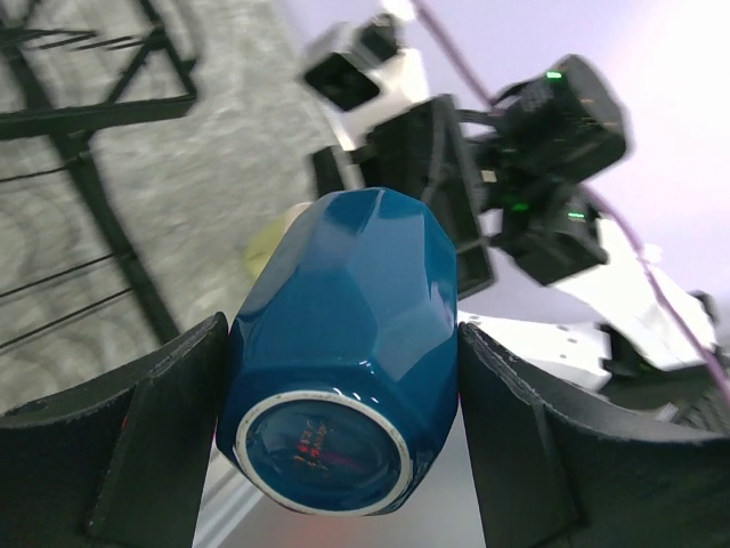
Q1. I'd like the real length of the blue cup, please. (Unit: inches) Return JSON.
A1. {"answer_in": 4.2}

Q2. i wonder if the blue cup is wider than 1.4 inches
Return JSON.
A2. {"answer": true}

